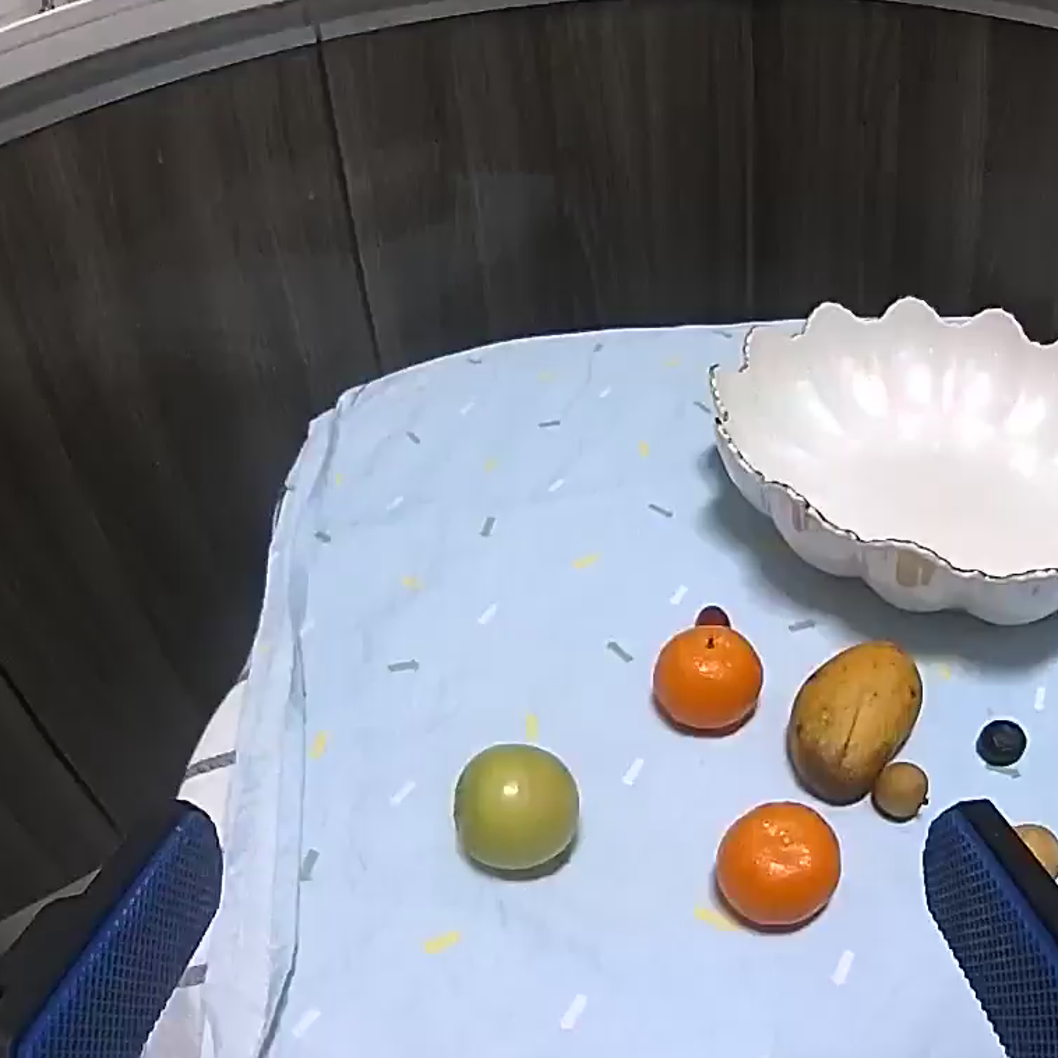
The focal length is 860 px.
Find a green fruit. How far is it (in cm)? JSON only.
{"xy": [515, 807], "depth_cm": 29.3}
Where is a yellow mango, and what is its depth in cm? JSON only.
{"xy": [854, 722], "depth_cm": 32.1}
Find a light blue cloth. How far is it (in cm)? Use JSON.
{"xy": [554, 1009], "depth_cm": 26.6}
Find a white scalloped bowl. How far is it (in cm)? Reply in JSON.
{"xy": [959, 465], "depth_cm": 48.8}
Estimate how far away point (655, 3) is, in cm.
64.8
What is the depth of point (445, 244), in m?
0.663
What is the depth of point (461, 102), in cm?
60.3
